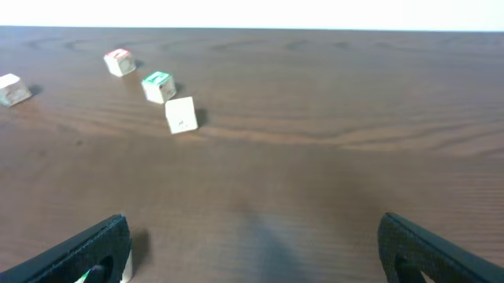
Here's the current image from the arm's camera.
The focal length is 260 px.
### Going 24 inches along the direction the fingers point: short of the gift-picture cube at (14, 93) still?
No

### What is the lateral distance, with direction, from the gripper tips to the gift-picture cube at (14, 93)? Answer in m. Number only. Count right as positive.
-0.330

